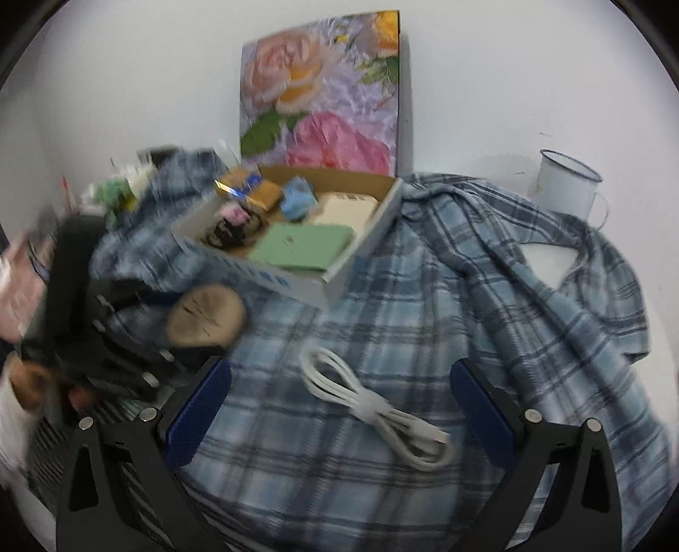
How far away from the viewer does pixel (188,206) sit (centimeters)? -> 39.4
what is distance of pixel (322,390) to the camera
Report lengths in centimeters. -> 16.2
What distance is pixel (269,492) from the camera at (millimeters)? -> 116
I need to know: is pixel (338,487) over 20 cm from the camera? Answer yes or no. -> no
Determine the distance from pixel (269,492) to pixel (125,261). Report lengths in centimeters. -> 40.4
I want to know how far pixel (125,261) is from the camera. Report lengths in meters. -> 0.322
